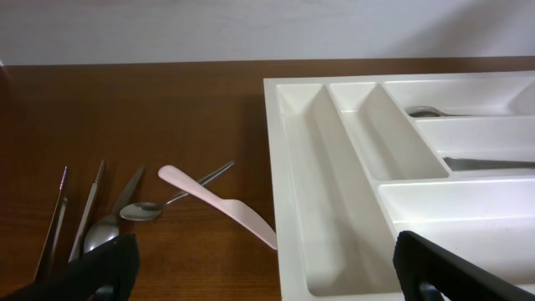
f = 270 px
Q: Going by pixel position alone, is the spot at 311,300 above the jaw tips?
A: No
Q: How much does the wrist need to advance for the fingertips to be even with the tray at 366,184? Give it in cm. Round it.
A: Around 15 centimeters
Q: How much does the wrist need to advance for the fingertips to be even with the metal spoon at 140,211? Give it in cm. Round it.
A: Around 15 centimeters
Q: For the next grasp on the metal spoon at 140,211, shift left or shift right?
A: Left
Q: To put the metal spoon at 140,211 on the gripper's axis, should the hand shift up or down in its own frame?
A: Down
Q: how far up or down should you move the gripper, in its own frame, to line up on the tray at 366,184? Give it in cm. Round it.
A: Down: 7 centimeters
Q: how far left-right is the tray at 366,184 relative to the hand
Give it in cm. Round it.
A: Right: 9 centimeters
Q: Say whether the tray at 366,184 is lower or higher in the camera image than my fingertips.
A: Higher
